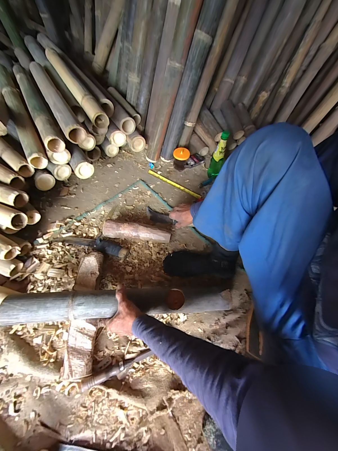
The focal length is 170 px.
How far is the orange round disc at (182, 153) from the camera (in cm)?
81.9
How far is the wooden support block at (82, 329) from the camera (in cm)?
51.8
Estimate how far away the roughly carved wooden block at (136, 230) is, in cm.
64.9
